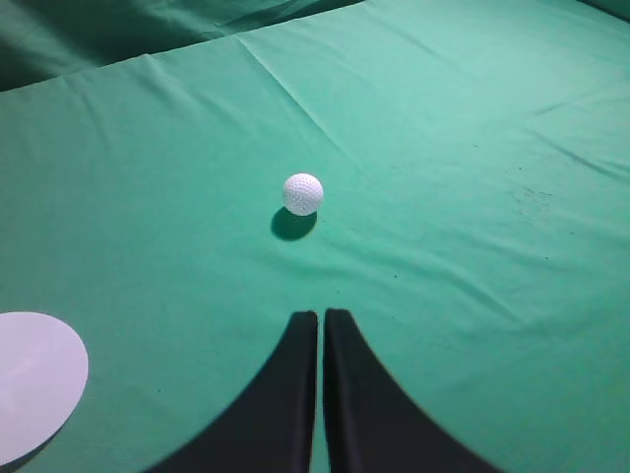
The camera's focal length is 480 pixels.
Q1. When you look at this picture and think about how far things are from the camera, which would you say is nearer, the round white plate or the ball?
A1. round white plate

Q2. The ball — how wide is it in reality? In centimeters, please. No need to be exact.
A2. 4

